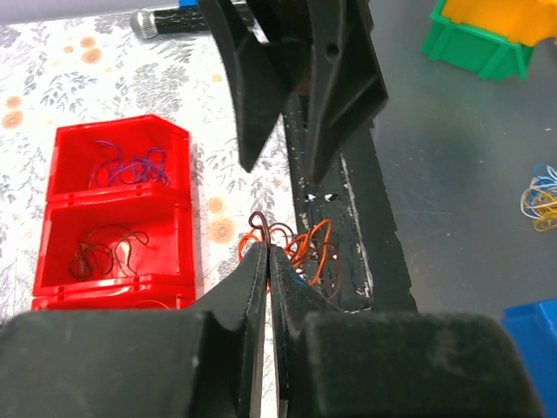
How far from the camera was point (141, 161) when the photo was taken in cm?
53.8

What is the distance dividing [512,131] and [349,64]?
18.96 inches

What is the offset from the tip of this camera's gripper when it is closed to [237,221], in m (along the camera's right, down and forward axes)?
(-0.049, -0.004, 0.352)

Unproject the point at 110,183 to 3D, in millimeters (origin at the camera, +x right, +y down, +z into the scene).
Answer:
(-251, -45, 528)

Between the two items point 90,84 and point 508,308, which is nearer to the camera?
point 508,308

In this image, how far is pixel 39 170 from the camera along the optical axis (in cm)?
54.7

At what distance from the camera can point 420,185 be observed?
516mm

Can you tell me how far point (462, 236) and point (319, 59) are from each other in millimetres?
397

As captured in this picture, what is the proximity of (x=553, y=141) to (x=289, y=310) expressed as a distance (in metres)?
0.652

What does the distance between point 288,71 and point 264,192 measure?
0.271m

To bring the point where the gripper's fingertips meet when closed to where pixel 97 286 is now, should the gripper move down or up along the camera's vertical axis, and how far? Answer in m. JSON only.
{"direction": "down", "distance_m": 0.068}

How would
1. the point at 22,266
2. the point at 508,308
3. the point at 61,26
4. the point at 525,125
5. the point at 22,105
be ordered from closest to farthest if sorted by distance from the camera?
1. the point at 508,308
2. the point at 22,266
3. the point at 525,125
4. the point at 22,105
5. the point at 61,26

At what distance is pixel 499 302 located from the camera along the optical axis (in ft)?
1.466

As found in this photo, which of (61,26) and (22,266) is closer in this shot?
(22,266)

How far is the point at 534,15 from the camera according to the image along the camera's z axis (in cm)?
47.4

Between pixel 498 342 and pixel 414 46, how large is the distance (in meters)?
0.713

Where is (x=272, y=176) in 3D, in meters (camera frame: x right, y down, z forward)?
(0.002, -0.055, 0.528)

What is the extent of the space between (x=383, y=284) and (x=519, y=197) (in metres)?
0.252

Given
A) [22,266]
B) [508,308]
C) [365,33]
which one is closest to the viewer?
[365,33]

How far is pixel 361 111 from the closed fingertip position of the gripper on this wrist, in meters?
0.135

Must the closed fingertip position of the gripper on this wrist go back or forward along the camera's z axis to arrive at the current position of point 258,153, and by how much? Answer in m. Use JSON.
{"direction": "forward", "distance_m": 0.118}

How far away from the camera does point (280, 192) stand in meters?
0.517

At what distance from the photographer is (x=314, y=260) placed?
481 millimetres

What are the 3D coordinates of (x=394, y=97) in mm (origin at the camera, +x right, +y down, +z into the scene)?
(210, -195, 580)

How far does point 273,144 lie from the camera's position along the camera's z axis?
55.0cm

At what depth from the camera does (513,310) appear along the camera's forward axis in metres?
0.423
